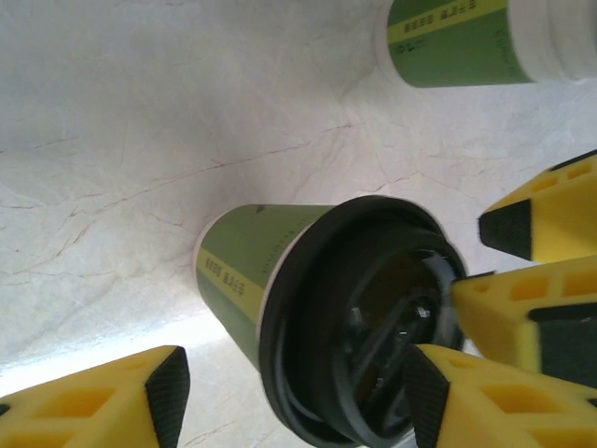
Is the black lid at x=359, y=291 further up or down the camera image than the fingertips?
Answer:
up
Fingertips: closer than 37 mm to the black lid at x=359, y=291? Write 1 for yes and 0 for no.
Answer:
1
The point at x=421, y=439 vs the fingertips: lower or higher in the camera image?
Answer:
lower
